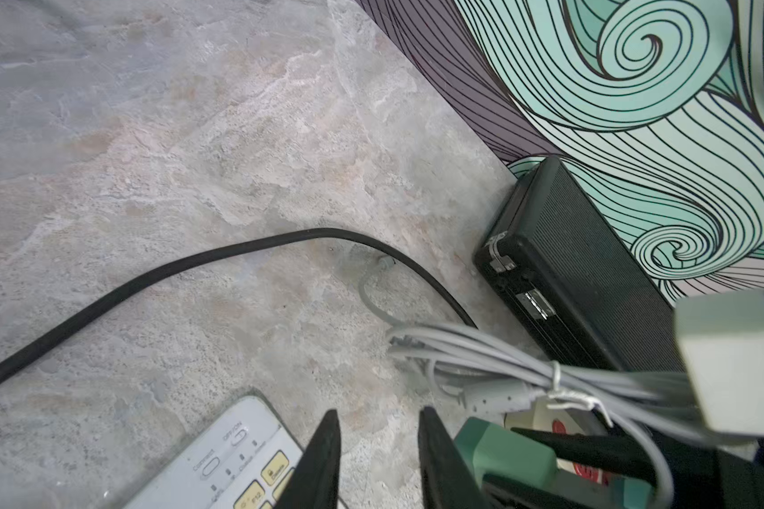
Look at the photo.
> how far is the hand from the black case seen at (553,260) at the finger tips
10.5 in
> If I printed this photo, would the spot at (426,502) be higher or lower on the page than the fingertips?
lower
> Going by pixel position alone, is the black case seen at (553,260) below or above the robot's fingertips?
above
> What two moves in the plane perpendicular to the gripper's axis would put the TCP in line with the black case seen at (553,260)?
right: 6.7 in, then down: 2.2 in
